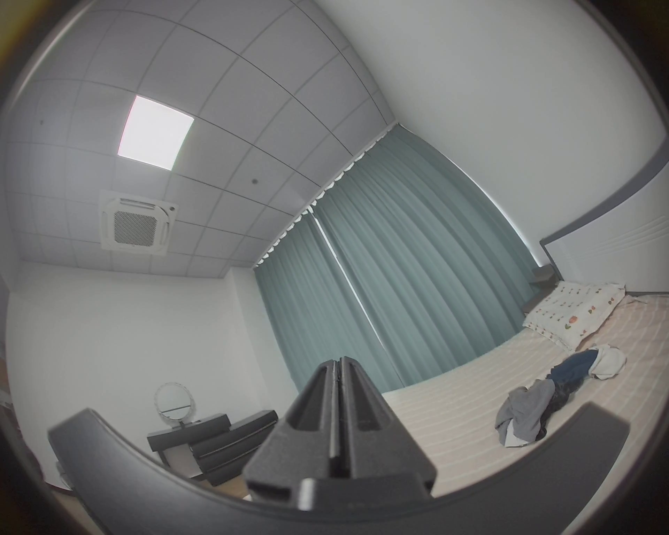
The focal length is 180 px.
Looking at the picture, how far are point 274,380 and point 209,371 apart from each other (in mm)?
946

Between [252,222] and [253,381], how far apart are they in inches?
91.88

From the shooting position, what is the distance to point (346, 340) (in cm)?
203.3

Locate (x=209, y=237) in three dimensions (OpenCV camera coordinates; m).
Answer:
(-1.704, -0.414, 2.163)

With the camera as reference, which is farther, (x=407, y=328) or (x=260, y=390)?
(x=260, y=390)

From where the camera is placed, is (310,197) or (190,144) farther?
(310,197)

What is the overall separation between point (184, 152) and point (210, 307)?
228.2 cm

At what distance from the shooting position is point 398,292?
1.755 m

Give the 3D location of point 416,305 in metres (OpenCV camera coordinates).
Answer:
(0.801, 0.363, 1.644)

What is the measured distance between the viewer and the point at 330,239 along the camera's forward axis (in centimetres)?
229.7

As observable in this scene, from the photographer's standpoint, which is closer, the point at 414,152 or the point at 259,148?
the point at 259,148

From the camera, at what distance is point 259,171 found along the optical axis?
1.758 m

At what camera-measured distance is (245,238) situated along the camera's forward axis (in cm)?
252.0

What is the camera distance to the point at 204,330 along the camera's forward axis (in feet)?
7.484

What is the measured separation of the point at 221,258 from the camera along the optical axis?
2.621 meters

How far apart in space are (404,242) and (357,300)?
80.0cm

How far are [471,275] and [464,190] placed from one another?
0.831 m

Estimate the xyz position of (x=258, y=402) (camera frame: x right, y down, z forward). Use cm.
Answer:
(-111.7, 199.7, 217.2)

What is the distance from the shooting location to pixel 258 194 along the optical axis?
2.012 metres

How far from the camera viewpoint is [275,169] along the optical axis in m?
1.833

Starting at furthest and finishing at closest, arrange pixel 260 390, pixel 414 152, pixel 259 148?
1. pixel 260 390
2. pixel 414 152
3. pixel 259 148

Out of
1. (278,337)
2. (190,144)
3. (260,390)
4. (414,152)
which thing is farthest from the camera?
(278,337)

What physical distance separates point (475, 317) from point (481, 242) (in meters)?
0.672
